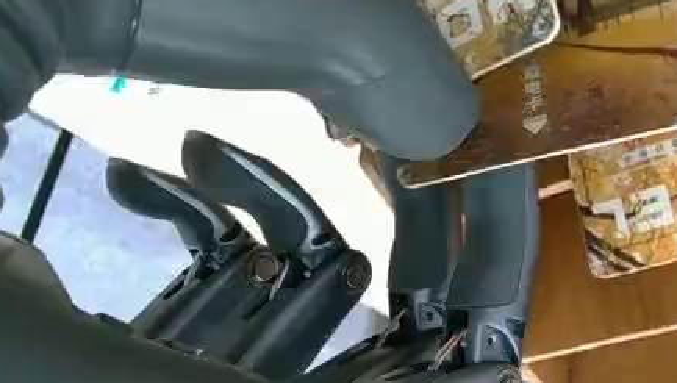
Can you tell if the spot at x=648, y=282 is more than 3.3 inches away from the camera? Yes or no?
Yes.

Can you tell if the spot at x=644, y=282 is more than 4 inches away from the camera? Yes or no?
Yes.

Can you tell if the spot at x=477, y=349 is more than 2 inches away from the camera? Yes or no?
Yes.

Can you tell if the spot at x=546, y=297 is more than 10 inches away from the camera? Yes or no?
No.

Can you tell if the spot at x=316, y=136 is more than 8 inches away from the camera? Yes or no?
Yes.

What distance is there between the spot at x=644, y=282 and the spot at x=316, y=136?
Estimated: 178 millimetres.

